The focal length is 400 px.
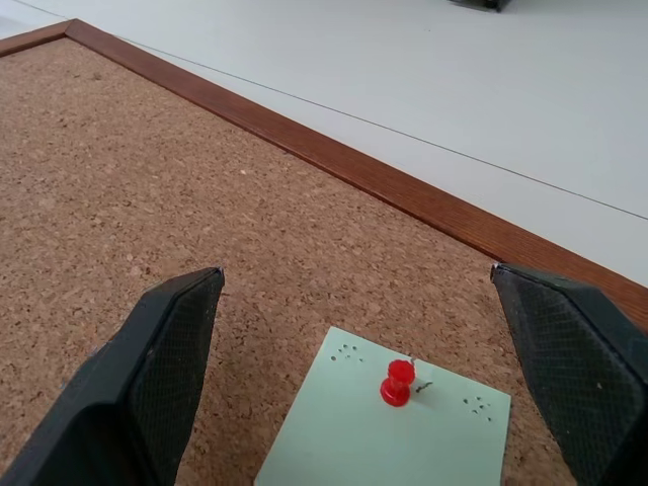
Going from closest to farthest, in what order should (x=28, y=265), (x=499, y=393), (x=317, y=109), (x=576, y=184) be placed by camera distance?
(x=499, y=393), (x=28, y=265), (x=576, y=184), (x=317, y=109)

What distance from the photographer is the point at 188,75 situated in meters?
0.209

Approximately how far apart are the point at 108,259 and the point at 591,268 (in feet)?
0.513

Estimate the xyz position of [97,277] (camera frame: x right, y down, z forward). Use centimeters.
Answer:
(-6.9, 1.1, 12.4)

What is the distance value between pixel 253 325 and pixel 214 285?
2.3cm

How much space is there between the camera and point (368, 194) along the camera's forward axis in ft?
0.499

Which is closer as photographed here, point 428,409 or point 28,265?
point 428,409

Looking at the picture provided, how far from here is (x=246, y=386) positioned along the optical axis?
0.102 metres

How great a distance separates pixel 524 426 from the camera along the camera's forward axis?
0.097m

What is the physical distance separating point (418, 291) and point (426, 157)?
3.58 inches

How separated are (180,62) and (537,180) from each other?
0.722 feet

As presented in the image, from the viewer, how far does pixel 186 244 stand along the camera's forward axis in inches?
5.26

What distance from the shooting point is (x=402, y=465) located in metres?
0.091

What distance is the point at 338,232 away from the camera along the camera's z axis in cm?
13.9

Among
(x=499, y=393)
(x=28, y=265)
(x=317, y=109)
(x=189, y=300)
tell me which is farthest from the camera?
(x=317, y=109)

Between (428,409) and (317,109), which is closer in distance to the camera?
(428,409)

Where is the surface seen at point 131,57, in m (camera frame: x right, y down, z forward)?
(-0.107, -0.106, 0.225)

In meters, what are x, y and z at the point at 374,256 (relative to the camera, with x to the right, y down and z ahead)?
(0.018, 0.004, 0.132)

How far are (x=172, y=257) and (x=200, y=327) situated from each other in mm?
50

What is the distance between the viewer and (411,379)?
9.4 cm

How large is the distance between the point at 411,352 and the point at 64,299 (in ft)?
0.338

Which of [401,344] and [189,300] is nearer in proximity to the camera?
[189,300]

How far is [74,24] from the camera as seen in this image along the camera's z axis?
0.254 metres
